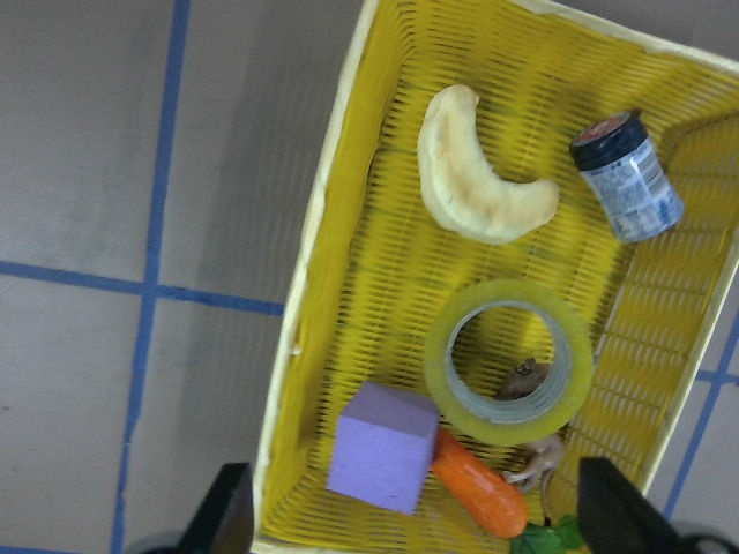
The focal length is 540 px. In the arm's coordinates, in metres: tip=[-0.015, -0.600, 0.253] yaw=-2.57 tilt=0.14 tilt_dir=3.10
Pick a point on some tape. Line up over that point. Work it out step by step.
Tape: at (535, 416)
Going straight down, the gripper lands at: (352, 297)
Offset right in the picture ≈ 0.115 m
Offset up in the picture ≈ -0.071 m
Picture right, in the arm's axes = (cos(yaw), sin(yaw)) = (cos(-2.57), sin(-2.57)) = (-0.841, -0.541)
Picture up, in the arm's axes = (-sin(yaw), cos(yaw)) = (0.541, -0.841)
Move = offset right × picture right + offset up × picture up = 0.115 × (-0.841, -0.541) + (-0.071) × (0.541, -0.841) = (-0.135, -0.003) m
Goal = tip + move = (-0.015, -0.600) + (-0.135, -0.003) = (-0.150, -0.603) m
Distance to move = √((-0.135)² + (-0.003)²) = 0.135 m
Already lined up (within 0.02 m)? 0.135 ≥ 0.02, so no
